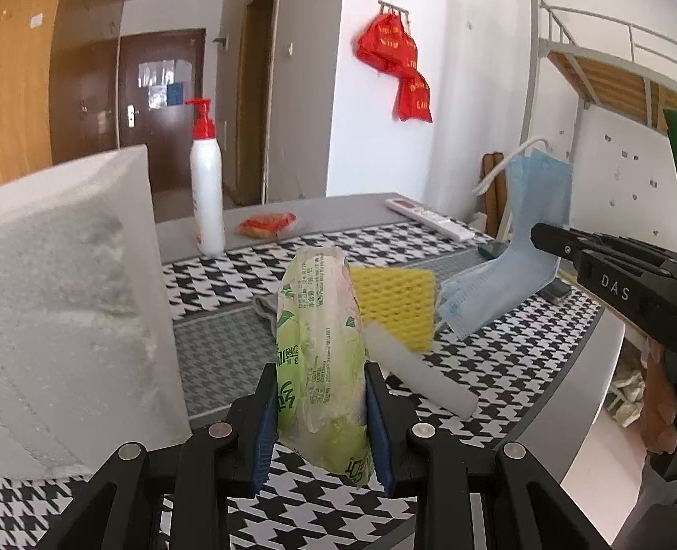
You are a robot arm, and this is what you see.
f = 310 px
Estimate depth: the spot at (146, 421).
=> It's about 0.118 m away.
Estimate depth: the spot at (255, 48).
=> It's about 2.079 m away.
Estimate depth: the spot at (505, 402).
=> It's about 0.212 m away.
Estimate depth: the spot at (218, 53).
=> It's about 2.739 m away.
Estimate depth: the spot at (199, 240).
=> It's about 0.361 m away.
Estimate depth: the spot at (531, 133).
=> It's about 1.126 m away.
